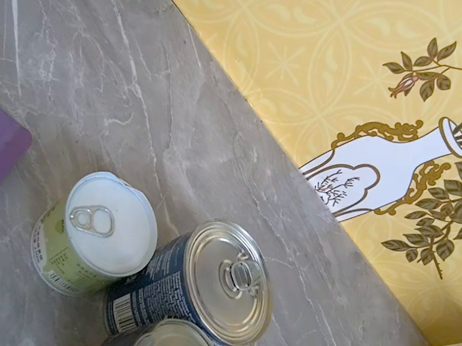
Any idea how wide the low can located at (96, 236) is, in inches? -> 3.8 in
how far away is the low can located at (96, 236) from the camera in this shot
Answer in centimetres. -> 28.3 cm
